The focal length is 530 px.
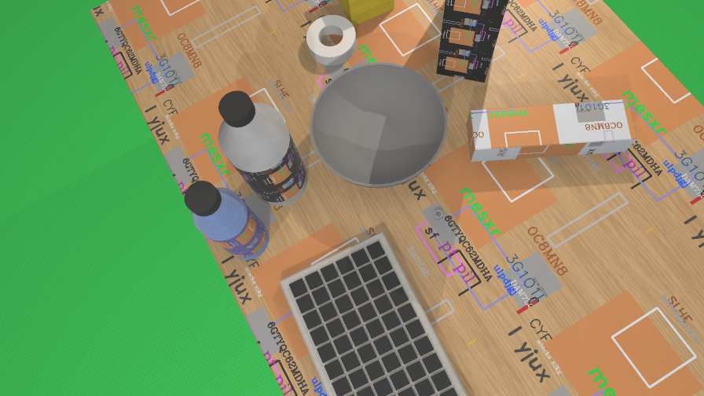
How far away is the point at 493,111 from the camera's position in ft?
2.00

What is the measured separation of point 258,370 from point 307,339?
0.71 meters

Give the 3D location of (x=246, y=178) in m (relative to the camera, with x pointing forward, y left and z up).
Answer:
(0.557, 0.111, 0.020)

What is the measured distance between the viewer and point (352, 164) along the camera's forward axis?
2.077ft

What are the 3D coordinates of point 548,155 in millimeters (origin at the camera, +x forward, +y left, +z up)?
(621, -230, 49)

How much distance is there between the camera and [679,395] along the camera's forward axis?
53.3 centimetres

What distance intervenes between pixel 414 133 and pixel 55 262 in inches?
43.48

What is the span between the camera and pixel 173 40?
2.370ft

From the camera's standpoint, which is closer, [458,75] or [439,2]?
[458,75]

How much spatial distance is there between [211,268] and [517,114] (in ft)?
3.00

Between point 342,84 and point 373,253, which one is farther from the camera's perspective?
point 342,84

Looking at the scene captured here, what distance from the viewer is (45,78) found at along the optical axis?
1.52 meters

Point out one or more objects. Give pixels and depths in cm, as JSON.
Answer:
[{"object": "bowl", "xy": [378, 125], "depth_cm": 65.1}, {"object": "bottle", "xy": [261, 149], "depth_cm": 50.1}, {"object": "box", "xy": [550, 130], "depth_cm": 59.5}]

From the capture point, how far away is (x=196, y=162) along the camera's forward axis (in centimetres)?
66.1

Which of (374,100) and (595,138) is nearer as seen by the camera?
(595,138)

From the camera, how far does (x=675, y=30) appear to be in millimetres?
1395

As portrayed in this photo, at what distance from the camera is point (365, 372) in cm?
55.2

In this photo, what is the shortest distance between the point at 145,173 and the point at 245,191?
859 millimetres
